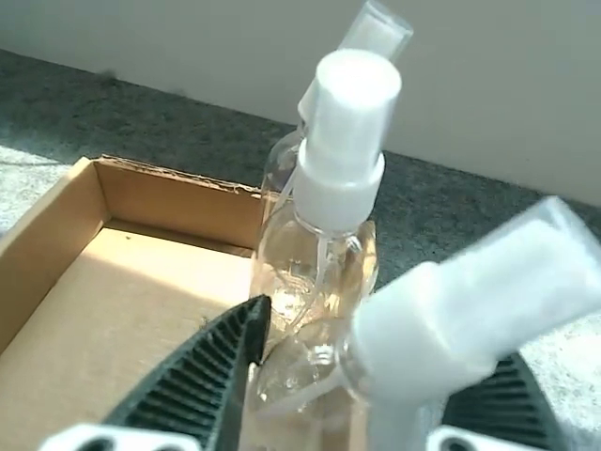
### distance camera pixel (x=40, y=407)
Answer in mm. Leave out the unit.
166

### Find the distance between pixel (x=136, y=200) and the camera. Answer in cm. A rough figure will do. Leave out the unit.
23

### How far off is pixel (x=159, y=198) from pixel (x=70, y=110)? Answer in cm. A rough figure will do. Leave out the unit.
15

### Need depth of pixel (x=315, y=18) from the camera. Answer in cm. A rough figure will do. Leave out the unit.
30

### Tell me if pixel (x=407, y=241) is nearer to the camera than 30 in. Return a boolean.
True

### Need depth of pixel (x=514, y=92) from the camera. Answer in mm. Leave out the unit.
297

